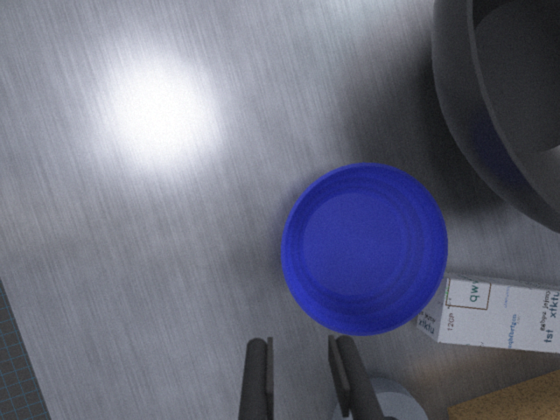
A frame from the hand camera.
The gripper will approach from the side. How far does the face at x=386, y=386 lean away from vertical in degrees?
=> 0°.
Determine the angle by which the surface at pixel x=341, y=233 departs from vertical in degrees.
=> 90°.
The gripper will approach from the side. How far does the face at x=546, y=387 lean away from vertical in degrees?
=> 0°.
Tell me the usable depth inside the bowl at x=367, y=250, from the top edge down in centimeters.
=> 2.6 cm.
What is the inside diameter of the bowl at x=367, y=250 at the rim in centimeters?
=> 10.7 cm.
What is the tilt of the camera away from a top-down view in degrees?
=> 8°.
